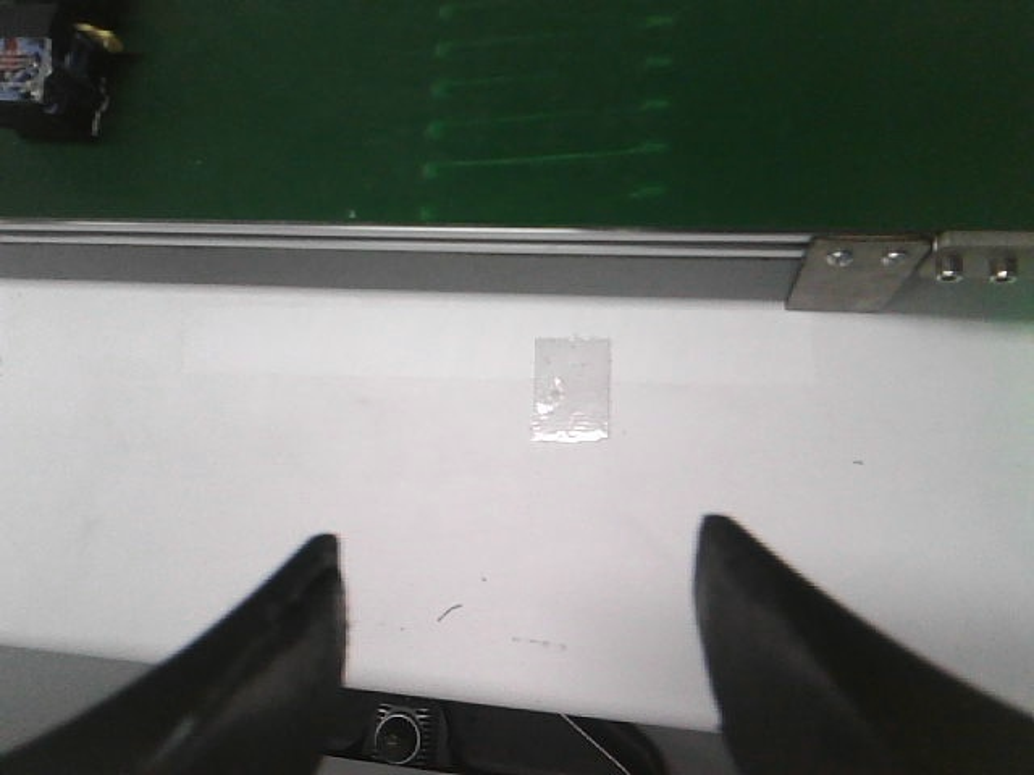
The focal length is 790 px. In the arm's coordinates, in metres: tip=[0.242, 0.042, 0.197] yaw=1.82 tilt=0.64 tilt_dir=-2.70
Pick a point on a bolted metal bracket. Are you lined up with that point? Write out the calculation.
Bolted metal bracket: pixel (849, 273)
Spot straight below the gripper: (603, 588)
Error right in the picture ≈ 0.088 m
Error up in the picture ≈ 0.097 m
Picture right, in the arm's axes = (cos(yaw), sin(yaw)) = (cos(1.82), sin(1.82)) = (-0.247, 0.969)
Picture up, in the arm's axes = (-sin(yaw), cos(yaw)) = (-0.969, -0.247)
Move = error right × picture right + error up × picture up = 0.088 × (-0.247, 0.969) + 0.097 × (-0.969, -0.247) = (-0.116, 0.061) m
New position = tip + move = (0.242, 0.042) + (-0.116, 0.061) = (0.126, 0.103) m
Length of the move = √((-0.116)² + 0.061²) = 0.131 m
Lined up (within 0.02 m)? 0.131 ≥ 0.02, so no
